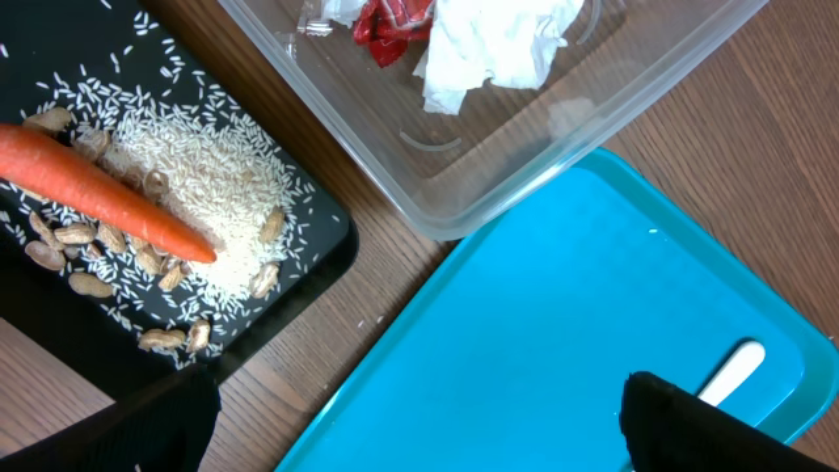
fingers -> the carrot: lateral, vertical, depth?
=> 20.3 centimetres left, 0.7 centimetres up, 14.8 centimetres forward
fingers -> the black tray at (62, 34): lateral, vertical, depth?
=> 20.2 centimetres left, 7.0 centimetres up, 19.2 centimetres forward
